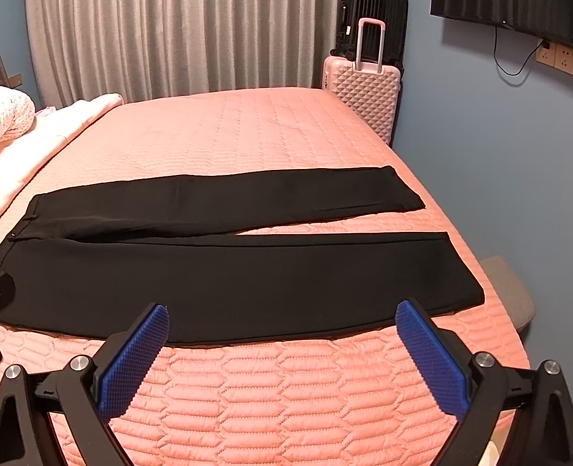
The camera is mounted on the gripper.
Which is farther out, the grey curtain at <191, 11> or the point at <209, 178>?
grey curtain at <191, 11>
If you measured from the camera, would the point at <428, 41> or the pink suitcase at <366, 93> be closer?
point at <428, 41>
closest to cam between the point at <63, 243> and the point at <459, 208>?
point at <63, 243>
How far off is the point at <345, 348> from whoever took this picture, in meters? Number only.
0.320
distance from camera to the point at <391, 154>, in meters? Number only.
0.728
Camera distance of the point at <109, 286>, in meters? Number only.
0.353
